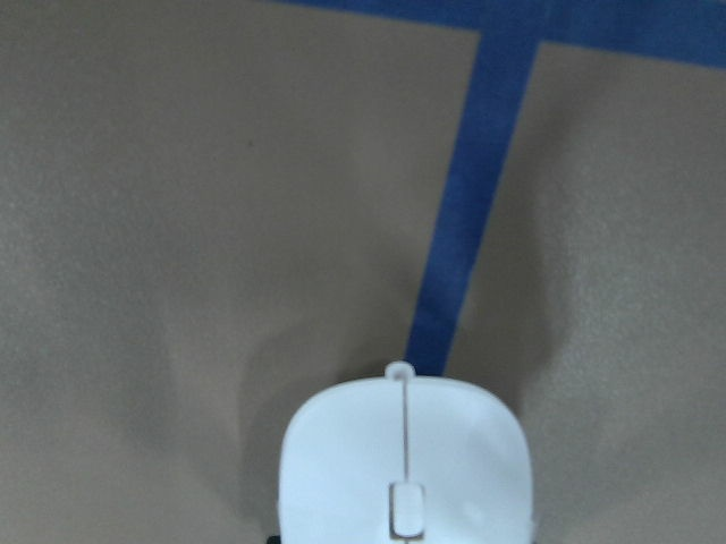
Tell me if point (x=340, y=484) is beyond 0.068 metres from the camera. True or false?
True.
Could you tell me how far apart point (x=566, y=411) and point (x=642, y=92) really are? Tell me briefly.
A straight line from point (x=566, y=411) to point (x=642, y=92) would be 0.077 metres long.
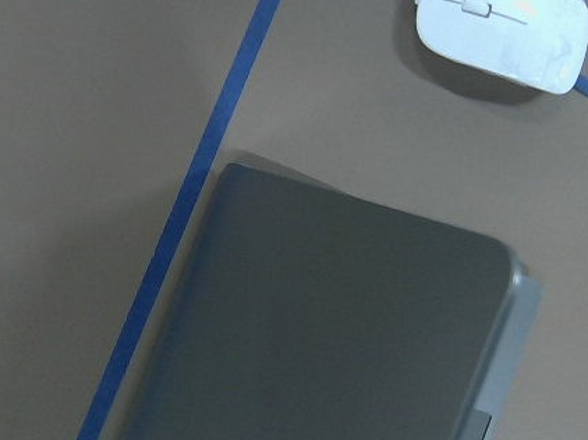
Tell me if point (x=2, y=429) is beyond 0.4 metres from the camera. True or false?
False.
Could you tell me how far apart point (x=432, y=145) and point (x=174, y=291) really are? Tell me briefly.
A straight line from point (x=432, y=145) to point (x=174, y=291) would be 0.163 metres long.
